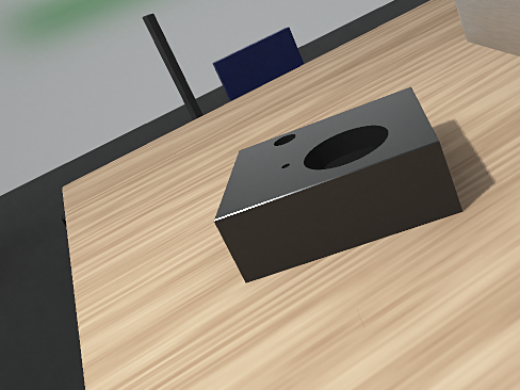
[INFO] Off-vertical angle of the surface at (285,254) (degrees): 0 deg
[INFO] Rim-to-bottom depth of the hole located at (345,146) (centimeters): 1.3 centimeters
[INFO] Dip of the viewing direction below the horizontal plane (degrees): 21 deg
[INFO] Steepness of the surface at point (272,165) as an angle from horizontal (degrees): 0 deg
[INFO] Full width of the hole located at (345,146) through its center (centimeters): 4.6 centimeters
